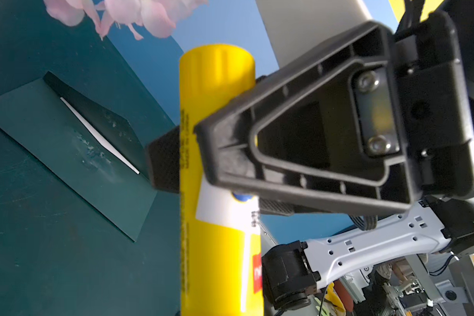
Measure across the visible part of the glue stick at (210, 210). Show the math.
Real size ≈ 2.4 cm
Opposite edges: (181, 211), (258, 210)
Size in pixels = √((258 − 181)² + (211 − 210)²) = 77 px
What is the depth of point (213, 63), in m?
0.077
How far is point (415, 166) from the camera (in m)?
0.098
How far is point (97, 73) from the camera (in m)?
0.451
